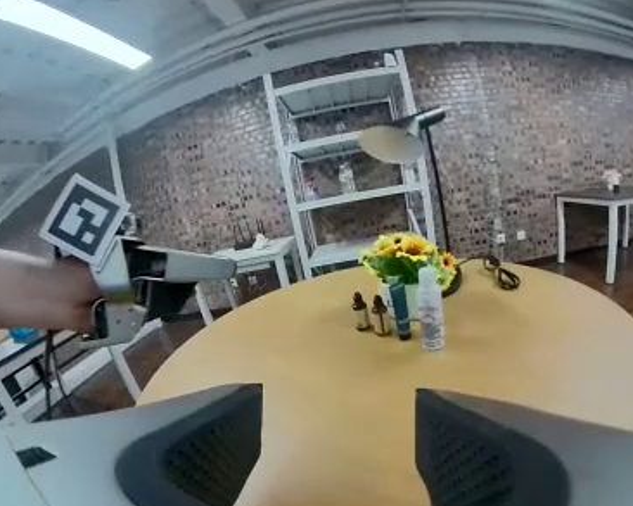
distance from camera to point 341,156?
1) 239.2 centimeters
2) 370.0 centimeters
1

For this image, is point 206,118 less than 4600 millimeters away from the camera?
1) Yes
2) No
1

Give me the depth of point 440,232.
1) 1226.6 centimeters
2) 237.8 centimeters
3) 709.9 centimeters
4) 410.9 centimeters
2

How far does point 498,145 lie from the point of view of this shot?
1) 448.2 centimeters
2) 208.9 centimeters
2

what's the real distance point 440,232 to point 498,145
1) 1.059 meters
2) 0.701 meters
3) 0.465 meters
1

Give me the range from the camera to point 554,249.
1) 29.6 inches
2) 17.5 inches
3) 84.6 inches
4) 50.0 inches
3

